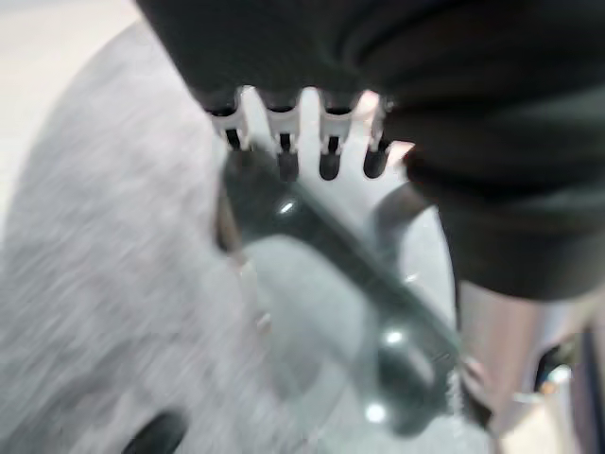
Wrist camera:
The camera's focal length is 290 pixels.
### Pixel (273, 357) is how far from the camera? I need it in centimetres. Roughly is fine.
68

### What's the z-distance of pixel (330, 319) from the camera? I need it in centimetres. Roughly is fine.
78

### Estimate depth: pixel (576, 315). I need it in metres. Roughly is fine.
0.06

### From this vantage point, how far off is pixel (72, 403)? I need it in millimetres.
498

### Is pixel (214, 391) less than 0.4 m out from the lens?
no

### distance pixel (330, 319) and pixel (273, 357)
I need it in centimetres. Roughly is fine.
19

